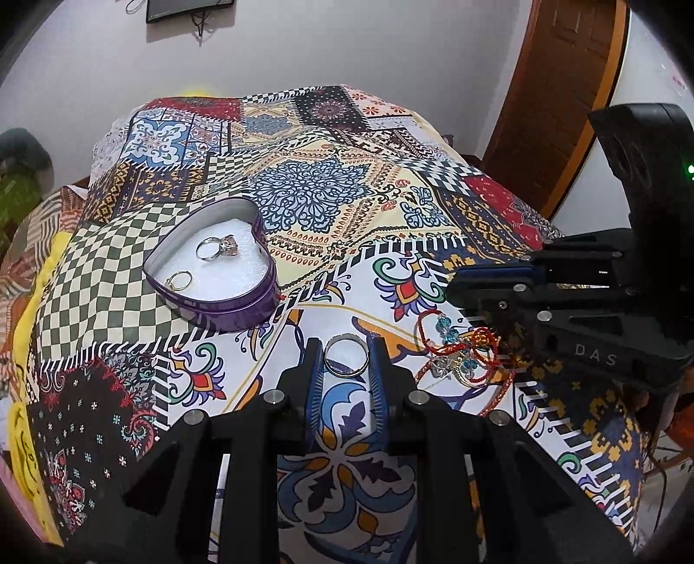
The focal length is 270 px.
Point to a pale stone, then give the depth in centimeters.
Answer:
(216, 248), 17.4 centimeters

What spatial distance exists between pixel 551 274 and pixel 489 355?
6.4cm

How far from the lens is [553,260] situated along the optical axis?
123 mm

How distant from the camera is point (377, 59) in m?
1.087

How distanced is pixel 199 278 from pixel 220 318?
3.5cm

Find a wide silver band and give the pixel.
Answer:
[345, 356]

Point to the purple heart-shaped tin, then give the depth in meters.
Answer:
(213, 269), 0.167 meters

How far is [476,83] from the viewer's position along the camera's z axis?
1364 millimetres

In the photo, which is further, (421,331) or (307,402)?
(421,331)

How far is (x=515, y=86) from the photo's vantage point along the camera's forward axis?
127.2 cm

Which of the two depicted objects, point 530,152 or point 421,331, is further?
point 530,152

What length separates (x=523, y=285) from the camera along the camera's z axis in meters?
0.115

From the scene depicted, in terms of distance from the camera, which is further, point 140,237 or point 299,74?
point 299,74

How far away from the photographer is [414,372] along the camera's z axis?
121 millimetres

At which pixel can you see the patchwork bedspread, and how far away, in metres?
(390,208), 0.207 metres

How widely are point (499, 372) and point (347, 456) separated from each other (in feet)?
0.289

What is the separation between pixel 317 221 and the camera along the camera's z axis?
23.0 cm

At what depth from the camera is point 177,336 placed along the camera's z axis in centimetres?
15.6

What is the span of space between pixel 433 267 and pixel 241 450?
0.504 feet

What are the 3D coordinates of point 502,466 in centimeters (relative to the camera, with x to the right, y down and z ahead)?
(4.0, 4.8, 4.7)

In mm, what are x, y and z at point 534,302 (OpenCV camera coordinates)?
(86, 11, 102)

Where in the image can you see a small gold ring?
(178,280)
